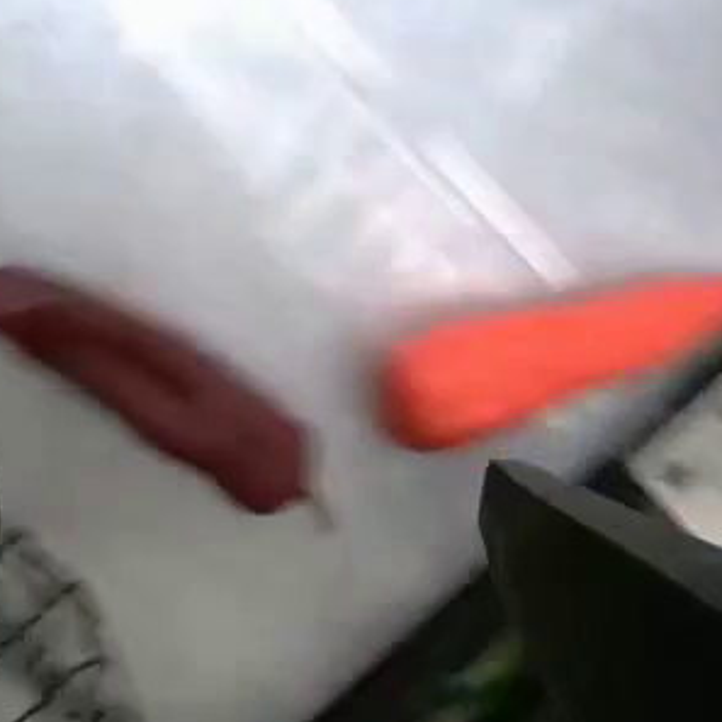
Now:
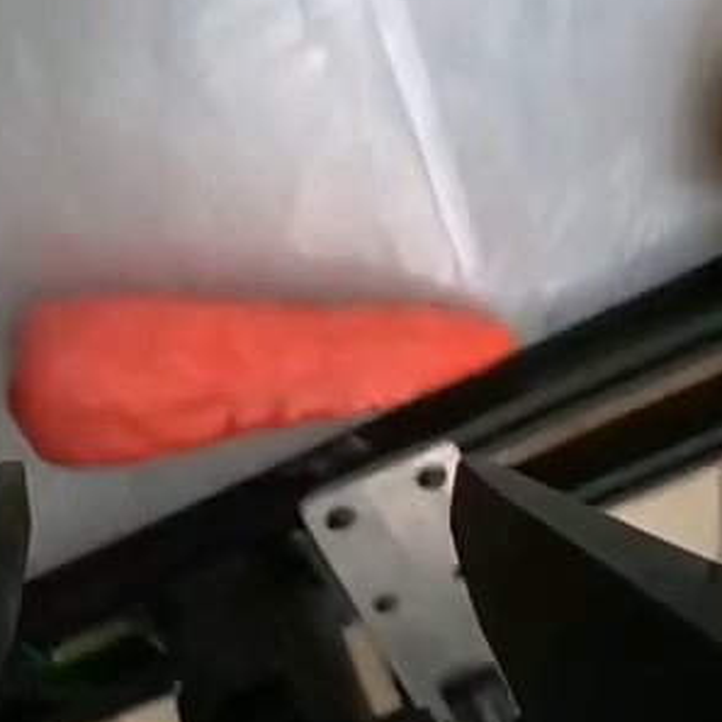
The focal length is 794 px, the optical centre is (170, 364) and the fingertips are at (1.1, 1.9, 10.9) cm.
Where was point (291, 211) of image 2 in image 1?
[536, 241]
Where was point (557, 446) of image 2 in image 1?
out of view
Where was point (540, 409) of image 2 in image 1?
out of view
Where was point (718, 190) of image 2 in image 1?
out of view
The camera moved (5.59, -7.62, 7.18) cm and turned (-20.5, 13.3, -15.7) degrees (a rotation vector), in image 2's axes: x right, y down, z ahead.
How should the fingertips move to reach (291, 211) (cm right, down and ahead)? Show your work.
Match in image 1: (536, 241)
Lens distortion: small
Corrected for the turn = (536, 241) rotated by (20.5, -13.3, 15.7) degrees = (415, 33)
Disparity in y = 33 - 211 = -178 px
Pixels from centre = 33 - 364 = -331 px
Depth = (focal length * move down - pixels from centre * move ahead) / disparity = (794 * (-7.62) - (-331) * 7.18) / (-178) = (-6050.28 - (-2376.58)) / (-178) = -3673.7 / (-178) = 20.6 cm
Right of the camera = (x - centre x) * depth / focal length = (291 - 170) * 20.6 / 794 = 3.1 cm
Down from the camera = (y - centre y) * depth / focal length = (211 - 364) * 20.6 / 794 = -4.0 cm
Offset = (right, down, depth) - fingertips = (3.1, -4.0, 20.6) - (1.1, 1.9, 10.9) = (2.0, -5.9, 9.7) cm
Between the fingers? no
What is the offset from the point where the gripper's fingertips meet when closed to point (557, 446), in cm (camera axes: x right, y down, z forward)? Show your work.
Match in image 1: out of view, so can't triangulate
Depth by eye: about 26.0 cm
Right of the camera = (x - centre x) * depth / focal length = (557 - 170) * 26.0 / 794 = 12.7 cm
Down from the camera = (y - centre y) * depth / focal length = (446 - 364) * 26.0 / 794 = 2.7 cm
Offset = (right, down, depth) - fingertips = (12.7, 2.7, 26.0) - (1.1, 1.9, 10.9) = (11.6, 0.8, 15.1) cm
Between the fingers? no
